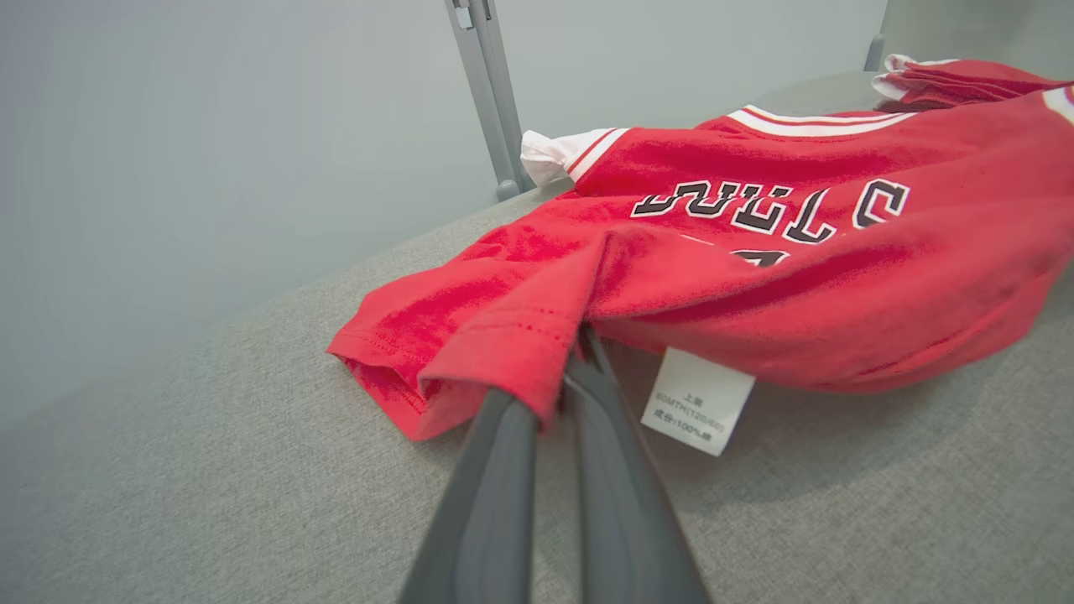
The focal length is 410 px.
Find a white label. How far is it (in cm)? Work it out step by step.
Position in the image: (696, 401)
Opposite edges: (682, 442), (711, 363)
Span in pixels = sqrt((711 - 682)^2 + (442 - 363)^2) = 84 px
Actual span ≈ 2.6 cm
Distance from the camera = focal length * actual span / span in pixels = 410 * 2.6 / 84 = 12.7 cm
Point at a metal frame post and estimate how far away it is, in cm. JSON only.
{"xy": [487, 93], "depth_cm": 58.6}
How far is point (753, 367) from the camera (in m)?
0.117
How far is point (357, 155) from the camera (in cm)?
55.0
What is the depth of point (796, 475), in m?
0.156
